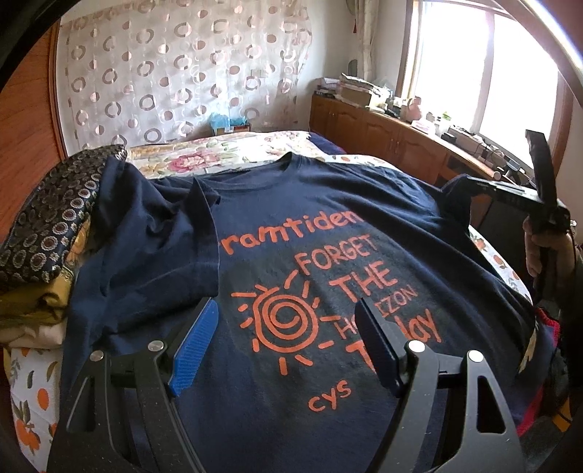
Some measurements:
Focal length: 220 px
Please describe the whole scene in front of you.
A dark navy garment with orange lettering and a spiral sun design lies across a table with a patterned cloth, with part of it folded over on the left. A hand on the right holds a dark gripper tool near the fabric, and your own jaws with blue inner pads are in the foreground. Behind the table are a patterned curtain, a wooden cabinet with assorted items on top, and a bright window.
The spot at (458, 114) — depth? Answer in a sentence.
It's roughly 110.1 centimeters from the lens.
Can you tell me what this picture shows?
A navy garment with orange printing is spread out on a patterned tablecloth in a room, with gripper jaws in the foreground and another gripper held by a hand on the right.
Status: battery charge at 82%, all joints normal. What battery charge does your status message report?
82%
Camera distance of the navy T-shirt at (292, 225)? Tell me briefly.
24.7 centimeters, roughly.
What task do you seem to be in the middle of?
Folding or spreading out a navy garment on a table.
